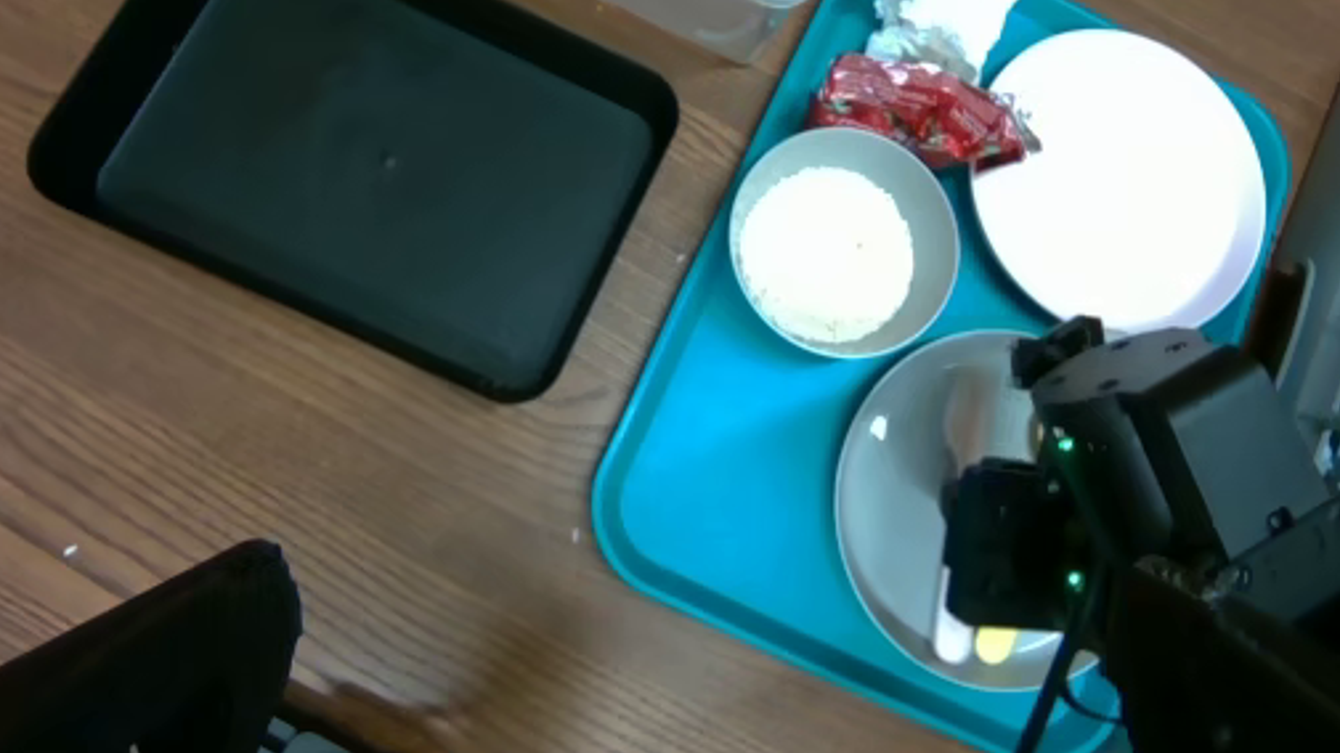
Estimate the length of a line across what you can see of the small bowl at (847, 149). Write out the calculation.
Actual size ~ 12.0 cm
Edges: (845, 128), (845, 356)
Size in pixels = 356 - 128 = 228 px
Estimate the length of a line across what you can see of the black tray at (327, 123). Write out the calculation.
Actual size ~ 27.3 cm
Edges: (112, 23), (611, 258)
Size in pixels = sqrt((611 - 112)**2 + (258 - 23)**2) = 552 px
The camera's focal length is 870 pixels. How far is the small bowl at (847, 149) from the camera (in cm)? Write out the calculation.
Distance = focal length * actual size / size in pixels = 870 * 12.0 / 228 = 45.8 cm
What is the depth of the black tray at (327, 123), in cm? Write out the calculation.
Distance = focal length * actual size / size in pixels = 870 * 27.3 / 552 = 43.0 cm
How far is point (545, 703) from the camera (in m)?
0.42
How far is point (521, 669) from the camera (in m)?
0.43
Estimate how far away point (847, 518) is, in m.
0.45
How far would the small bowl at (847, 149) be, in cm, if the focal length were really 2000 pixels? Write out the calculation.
Distance = focal length * actual size / size in pixels = 2000 * 12.0 / 228 = 105.3 cm
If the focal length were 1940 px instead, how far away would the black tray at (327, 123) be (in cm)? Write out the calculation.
Distance = focal length * actual size / size in pixels = 1940 * 27.3 / 552 = 95.9 cm
